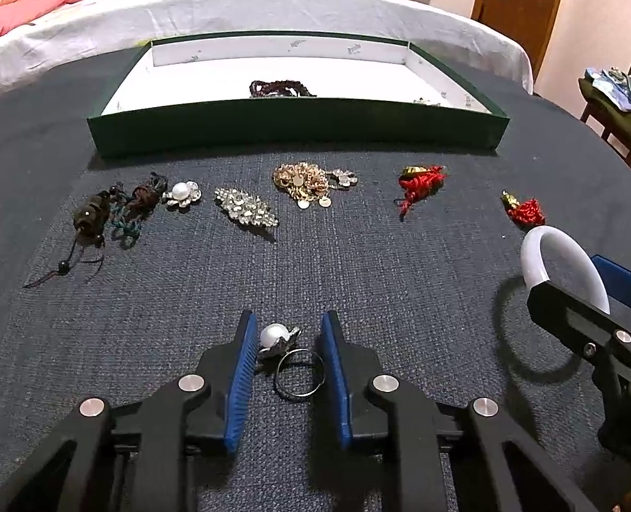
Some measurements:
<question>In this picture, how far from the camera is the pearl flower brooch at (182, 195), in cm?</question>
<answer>16.6</answer>
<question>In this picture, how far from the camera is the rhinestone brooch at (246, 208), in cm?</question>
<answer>16.3</answer>
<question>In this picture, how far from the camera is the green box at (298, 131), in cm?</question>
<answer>20.8</answer>
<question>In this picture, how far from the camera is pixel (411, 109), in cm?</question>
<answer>21.1</answer>
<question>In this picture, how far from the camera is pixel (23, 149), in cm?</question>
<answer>19.0</answer>
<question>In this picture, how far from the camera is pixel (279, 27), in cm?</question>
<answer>48.8</answer>
